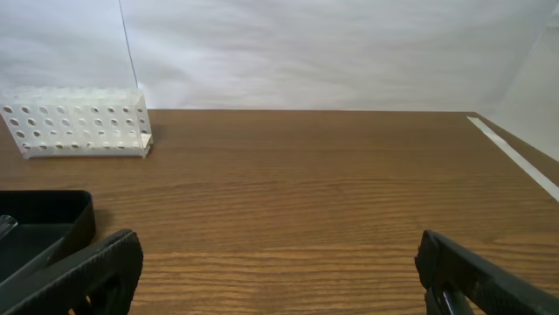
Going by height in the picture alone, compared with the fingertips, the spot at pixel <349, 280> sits lower.
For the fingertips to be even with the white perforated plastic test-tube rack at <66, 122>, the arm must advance 28.4 centimeters.
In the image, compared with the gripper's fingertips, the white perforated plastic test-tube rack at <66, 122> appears higher.
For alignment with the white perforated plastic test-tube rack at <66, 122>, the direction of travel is left.
